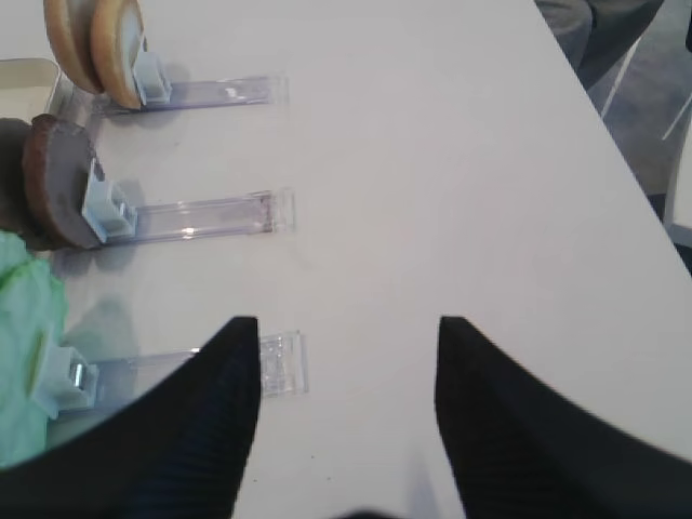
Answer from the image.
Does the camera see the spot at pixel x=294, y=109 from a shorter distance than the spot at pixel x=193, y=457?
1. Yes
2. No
2. No
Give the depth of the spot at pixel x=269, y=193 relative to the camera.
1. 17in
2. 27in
1. 17in
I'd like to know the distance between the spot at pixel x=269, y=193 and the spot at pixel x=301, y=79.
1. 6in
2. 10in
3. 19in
1. 6in
